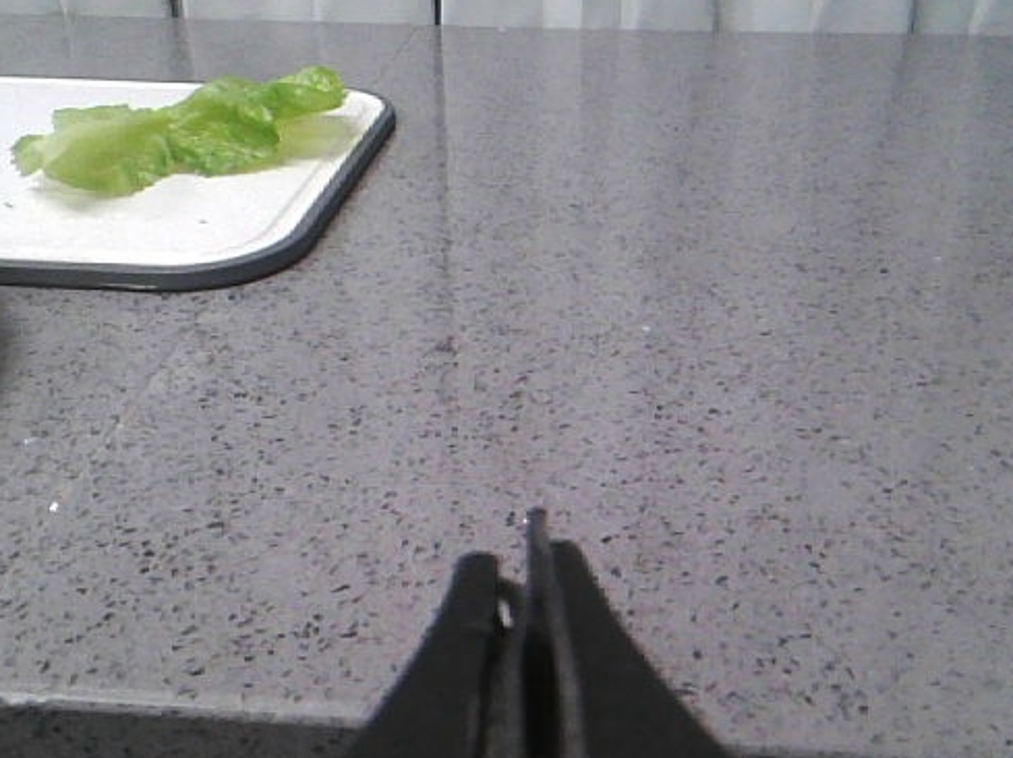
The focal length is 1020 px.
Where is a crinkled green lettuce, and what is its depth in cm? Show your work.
Pixel: (226, 129)
Opposite edges: (16, 166), (340, 103)
Size in the image = √((340 − 16)² + (166 − 103)²) = 330 px
Physical size ≈ 14.0 cm
Depth = focal length × physical size ÷ size in the image = 1020 × 14.0 ÷ 330 = 43.3 cm
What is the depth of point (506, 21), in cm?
74.6
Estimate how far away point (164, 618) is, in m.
0.216
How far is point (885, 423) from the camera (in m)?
0.282
